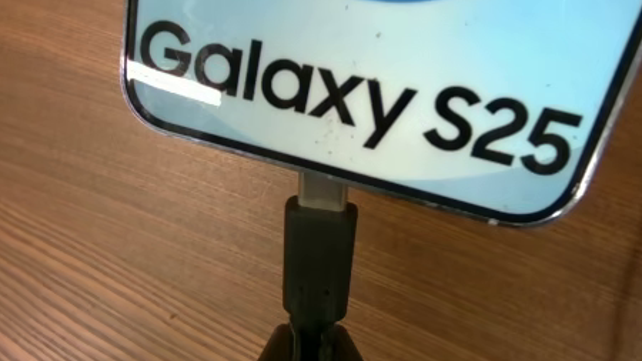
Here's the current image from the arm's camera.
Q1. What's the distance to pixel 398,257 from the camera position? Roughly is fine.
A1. Approximately 0.29 m.

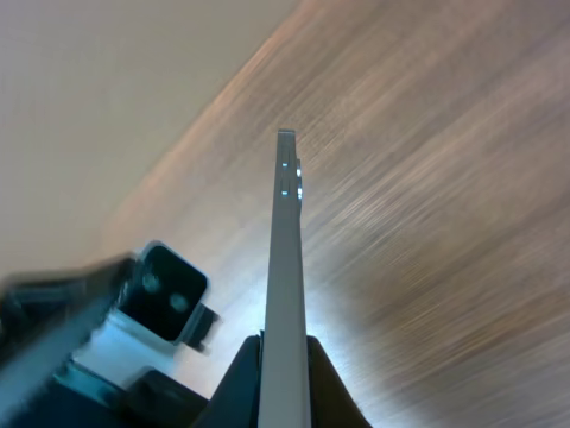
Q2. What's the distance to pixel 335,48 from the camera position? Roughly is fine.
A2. Approximately 0.40 m.

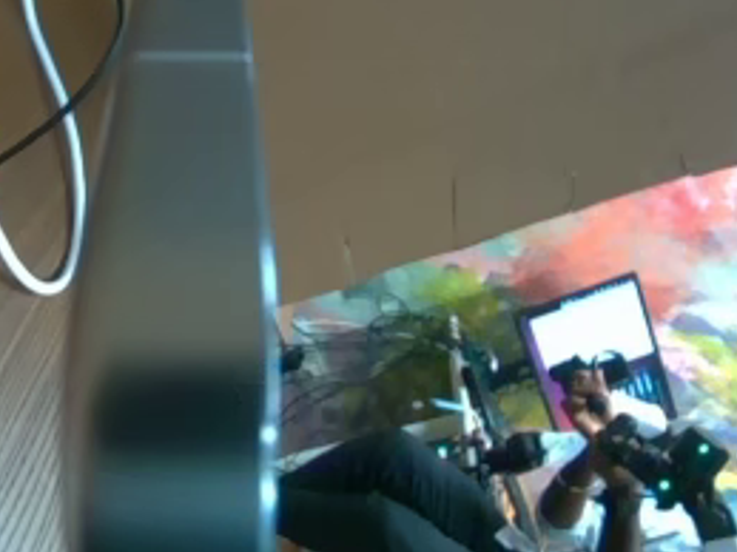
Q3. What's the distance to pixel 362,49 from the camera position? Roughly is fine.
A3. Approximately 0.87 m.

